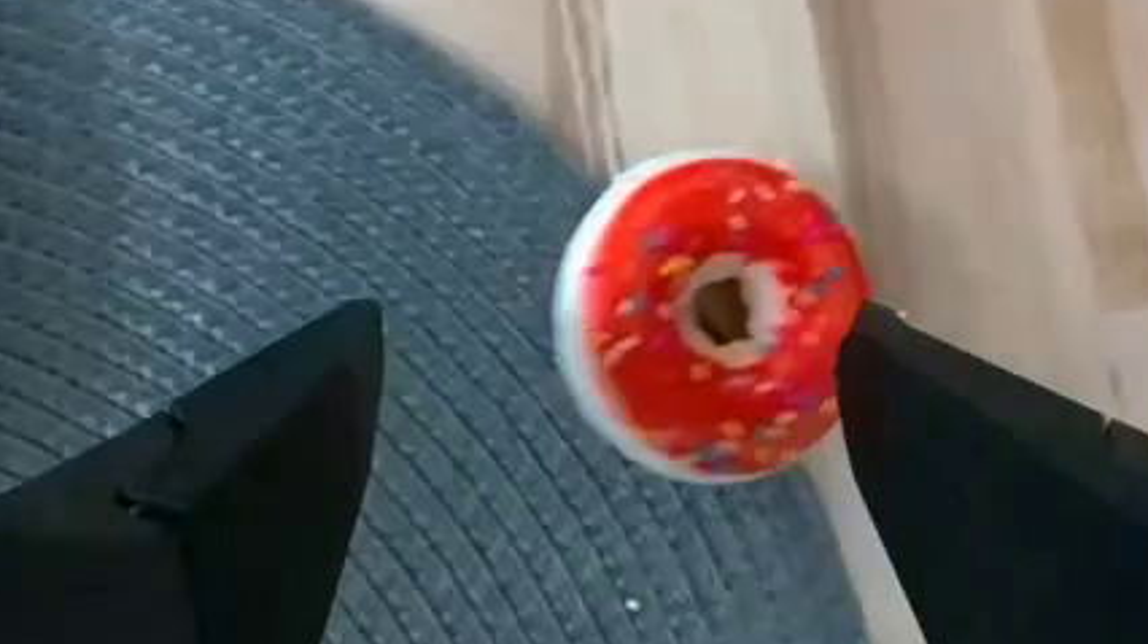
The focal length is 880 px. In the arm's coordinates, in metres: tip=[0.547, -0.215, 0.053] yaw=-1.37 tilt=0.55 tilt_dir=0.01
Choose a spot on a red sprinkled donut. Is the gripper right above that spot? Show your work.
Red sprinkled donut: at (715, 313)
Spot straight below the gripper: (626, 352)
Error right in the picture ≈ 0.012 m
Error up in the picture ≈ 0.005 m
Picture right, in the arm's axes = (cos(yaw), sin(yaw)) = (cos(-1.37), sin(-1.37)) = (0.199, -0.980)
Picture up, in the arm's axes = (-sin(yaw), cos(yaw)) = (0.980, 0.199)
Move = error right × picture right + error up × picture up = 0.012 × (0.199, -0.980) + 0.005 × (0.980, 0.199) = (0.007, -0.011) m
Goal = tip + move = (0.547, -0.215) + (0.007, -0.011) = (0.554, -0.226) m
Distance to move = √(0.007² + (-0.011)²) = 0.013 m
Lined up (within 0.02 m)? 0.013 < 0.02, so yes
